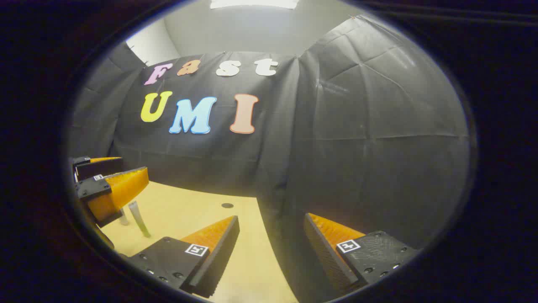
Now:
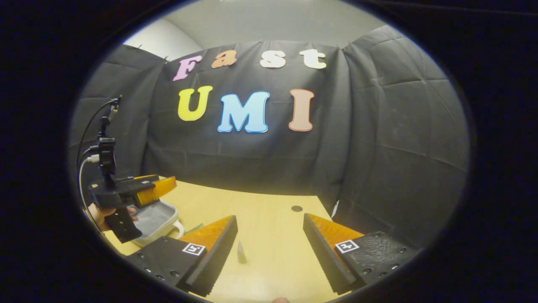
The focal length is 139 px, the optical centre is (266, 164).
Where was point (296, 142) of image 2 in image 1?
[238, 144]
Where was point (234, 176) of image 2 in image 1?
[179, 177]
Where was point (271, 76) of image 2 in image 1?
[223, 83]
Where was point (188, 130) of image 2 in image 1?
[146, 130]
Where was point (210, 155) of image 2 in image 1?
[159, 155]
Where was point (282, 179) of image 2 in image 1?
[224, 181]
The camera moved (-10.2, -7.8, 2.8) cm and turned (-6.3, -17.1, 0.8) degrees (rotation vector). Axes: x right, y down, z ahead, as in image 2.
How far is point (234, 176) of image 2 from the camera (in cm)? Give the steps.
In image 1: (179, 177)
Lens distortion: too large to triangulate
Depth by eye: about 85.4 cm
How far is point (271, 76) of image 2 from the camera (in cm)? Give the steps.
In image 1: (223, 83)
Lens distortion: too large to triangulate
Depth by eye: about 71.5 cm
